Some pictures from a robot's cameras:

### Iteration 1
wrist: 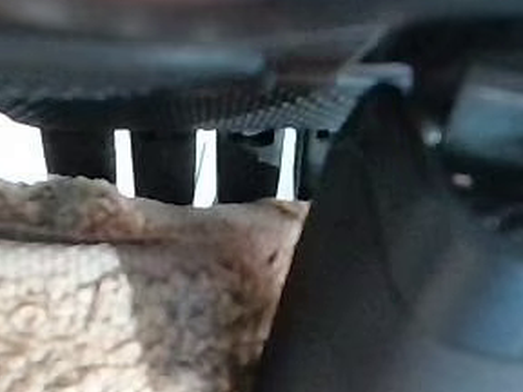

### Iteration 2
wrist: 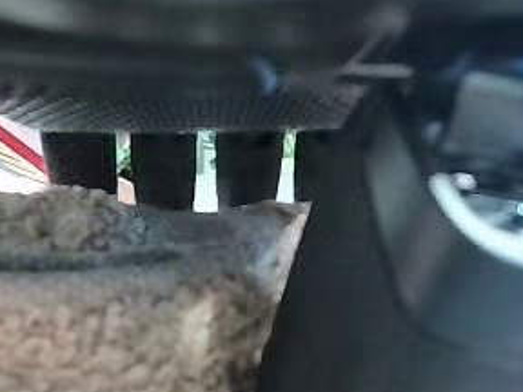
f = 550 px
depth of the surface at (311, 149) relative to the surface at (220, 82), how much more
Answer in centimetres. By about 5.2cm.
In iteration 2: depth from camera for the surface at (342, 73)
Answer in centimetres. Looks like 5.9cm.
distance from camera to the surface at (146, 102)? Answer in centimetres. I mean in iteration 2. Depth: 7.0cm.
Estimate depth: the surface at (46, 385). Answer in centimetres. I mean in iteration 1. Approximately 6.4cm.
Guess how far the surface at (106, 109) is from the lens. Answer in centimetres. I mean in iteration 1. The camera is 6.9cm from the surface at (106, 109).
